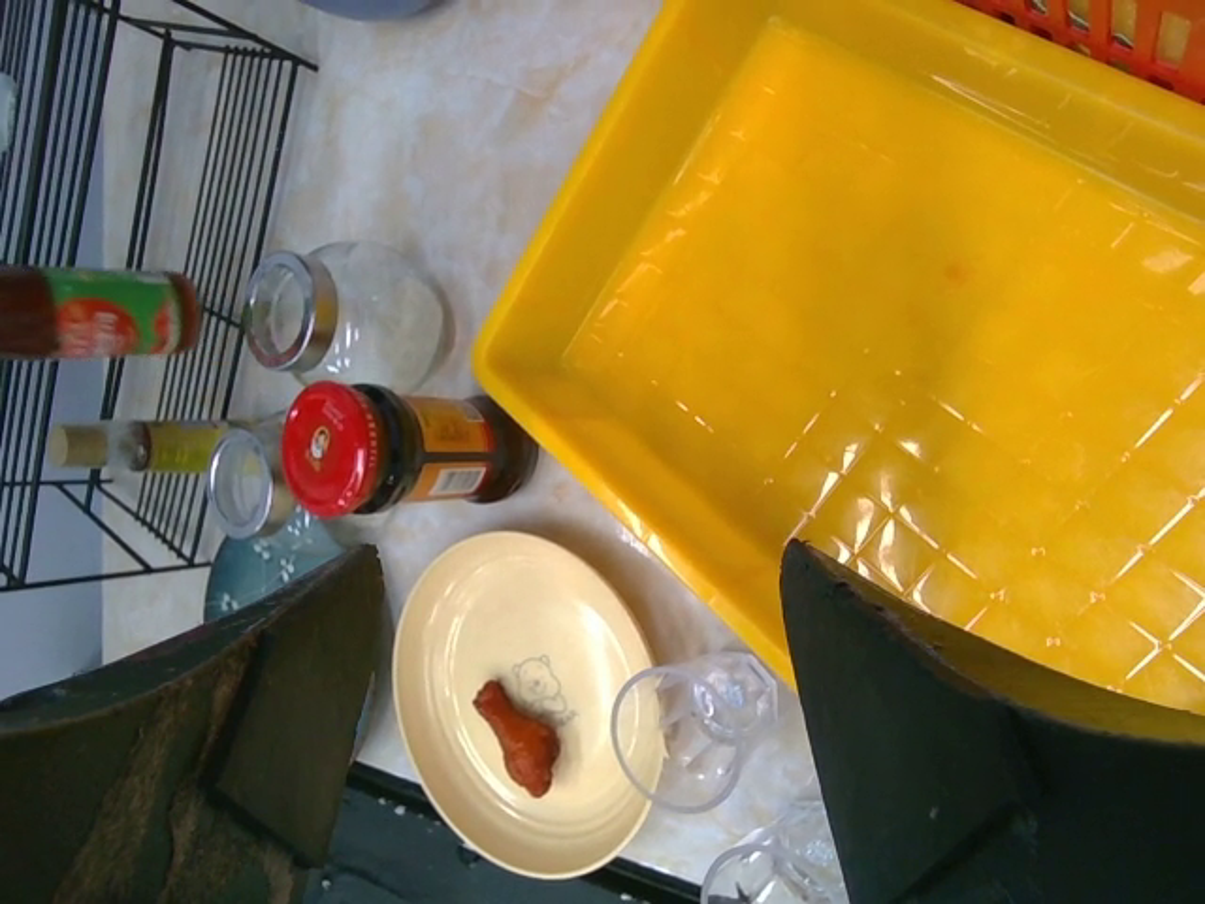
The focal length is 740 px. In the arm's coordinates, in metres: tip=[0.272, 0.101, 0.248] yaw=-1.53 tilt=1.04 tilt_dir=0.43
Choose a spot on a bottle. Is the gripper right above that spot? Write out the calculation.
Bottle: pixel (57, 311)
Going straight down, the gripper lands at: (861, 524)
Error right in the image ≈ -0.384 m
Error up in the image ≈ 0.113 m
Image right, in the arm's axes = (cos(yaw), sin(yaw)) = (cos(-1.53), sin(-1.53)) = (0.041, -0.999)
Image up, in the arm's axes = (-sin(yaw), cos(yaw)) = (0.999, 0.041)
Move = error right × image right + error up × image up = -0.384 × (0.041, -0.999) + 0.113 × (0.999, 0.041) = (0.097, 0.388) m
Goal = tip + move = (0.272, 0.101) + (0.097, 0.388) = (0.369, 0.489) m
Distance to move = √(0.097² + 0.388²) = 0.400 m
Lined up (within 0.02 m)? 0.400 ≥ 0.02, so no
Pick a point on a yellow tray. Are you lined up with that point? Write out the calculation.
Yellow tray: pixel (855, 290)
Going straight down, the gripper lands at: (861, 524)
Error right in the image ≈ -0.001 m
Error up in the image ≈ 0.110 m
Image right, in the arm's axes = (cos(yaw), sin(yaw)) = (cos(-1.53), sin(-1.53)) = (0.041, -0.999)
Image up, in the arm's axes = (-sin(yaw), cos(yaw)) = (0.999, 0.041)
Move = error right × image right + error up × image up = -0.001 × (0.041, -0.999) + 0.110 × (0.999, 0.041) = (0.110, 0.006) m
Goal = tip + move = (0.272, 0.101) + (0.110, 0.006) = (0.382, 0.107) m
Distance to move = √(0.110² + 0.006²) = 0.110 m
Lined up (within 0.02 m)? 0.110 ≥ 0.02, so no
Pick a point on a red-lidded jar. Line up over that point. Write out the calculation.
Red-lidded jar: pixel (366, 451)
Going straight down, the gripper lands at: (861, 524)
Error right in the image ≈ -0.191 m
Error up in the image ≈ 0.033 m
Image right, in the arm's axes = (cos(yaw), sin(yaw)) = (cos(-1.53), sin(-1.53)) = (0.041, -0.999)
Image up, in the arm's axes = (-sin(yaw), cos(yaw)) = (0.999, 0.041)
Move = error right × image right + error up × image up = -0.191 × (0.041, -0.999) + 0.033 × (0.999, 0.041) = (0.025, 0.192) m
Goal = tip + move = (0.272, 0.101) + (0.025, 0.192) = (0.297, 0.293) m
Distance to move = √(0.025² + 0.192²) = 0.194 m
Lined up already (within 0.02 m)? 0.194 ≥ 0.02, so no
